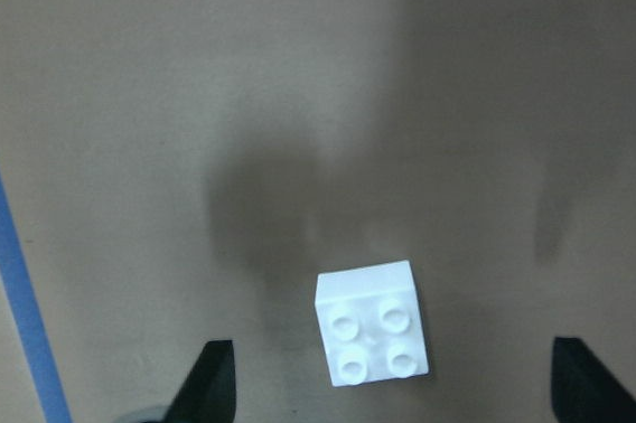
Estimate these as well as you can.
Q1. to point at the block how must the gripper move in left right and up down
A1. 9 millimetres left / 10 millimetres up

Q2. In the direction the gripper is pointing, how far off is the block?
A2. 6 millimetres

